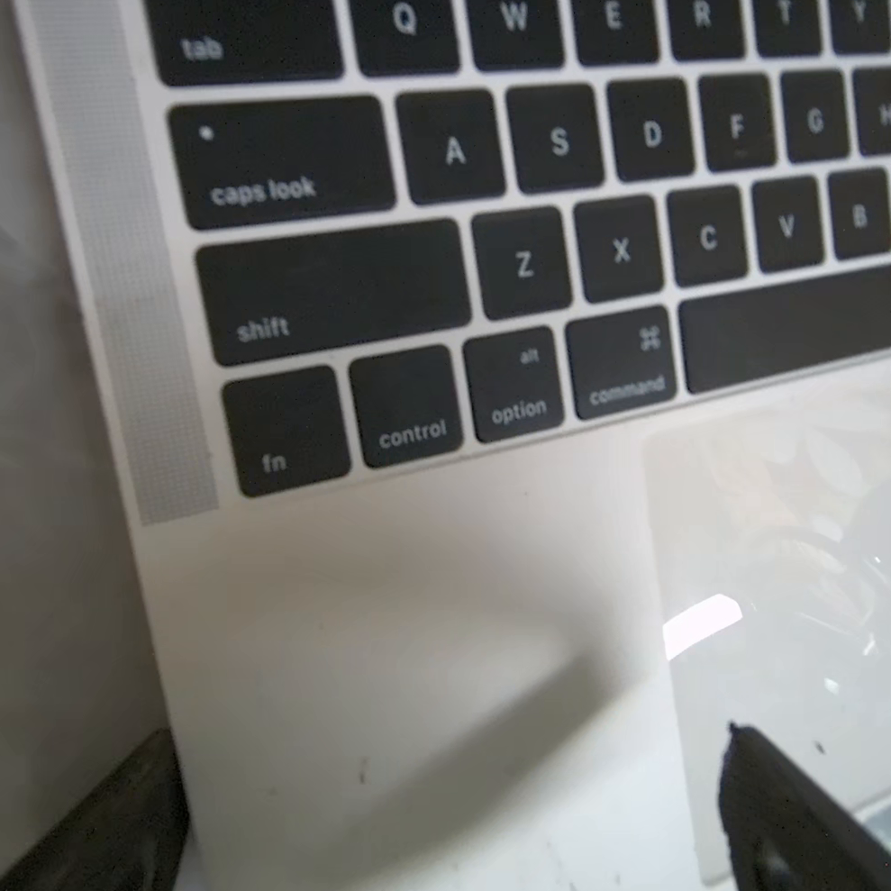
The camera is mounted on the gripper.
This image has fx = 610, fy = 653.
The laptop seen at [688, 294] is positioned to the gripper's right.
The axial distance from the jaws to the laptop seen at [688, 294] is 0.05 metres.
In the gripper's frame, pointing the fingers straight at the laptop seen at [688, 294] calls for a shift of 0.04 metres right and 0.06 metres up.
